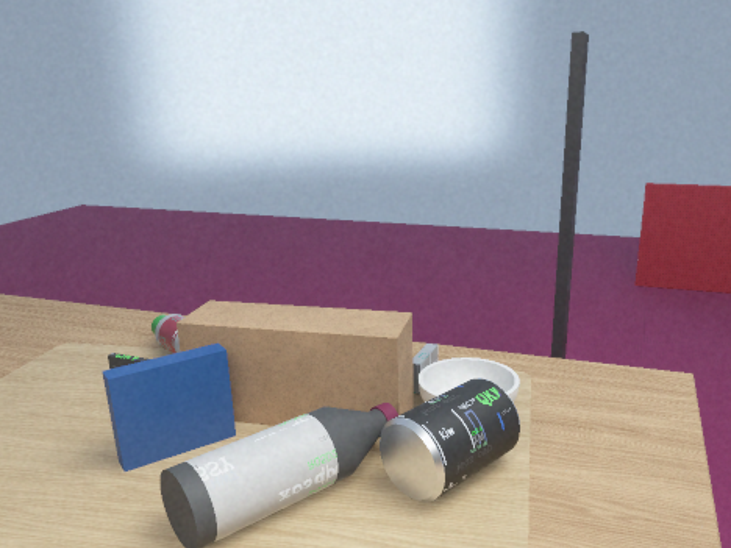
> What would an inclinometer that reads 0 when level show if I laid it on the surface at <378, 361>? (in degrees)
90
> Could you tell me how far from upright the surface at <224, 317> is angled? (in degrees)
89
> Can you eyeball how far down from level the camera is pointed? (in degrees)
17
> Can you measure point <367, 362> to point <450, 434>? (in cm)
13.0
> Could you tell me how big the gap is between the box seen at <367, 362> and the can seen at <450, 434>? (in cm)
3.9
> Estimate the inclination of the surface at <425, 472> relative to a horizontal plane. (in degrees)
90
